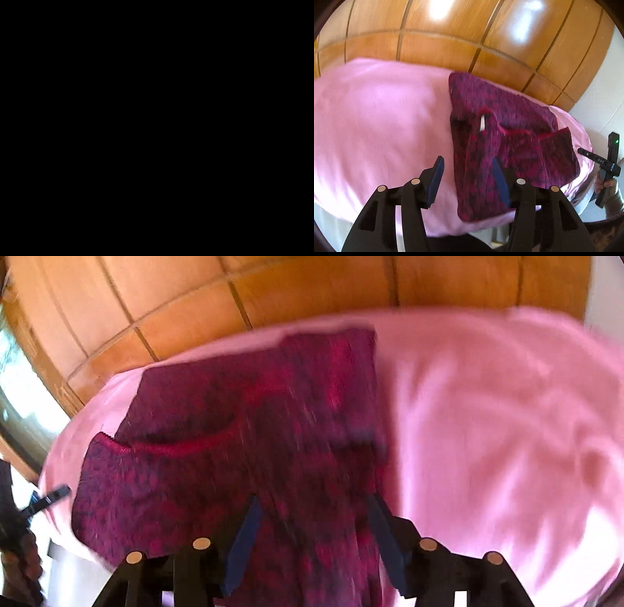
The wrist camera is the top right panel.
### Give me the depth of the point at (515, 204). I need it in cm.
6.5 cm

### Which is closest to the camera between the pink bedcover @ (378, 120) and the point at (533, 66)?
the pink bedcover @ (378, 120)

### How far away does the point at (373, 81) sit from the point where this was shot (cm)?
24.7 cm

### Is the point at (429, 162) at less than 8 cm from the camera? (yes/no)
no

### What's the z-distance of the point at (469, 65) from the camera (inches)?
19.3 in

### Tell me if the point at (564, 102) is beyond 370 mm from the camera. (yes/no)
yes

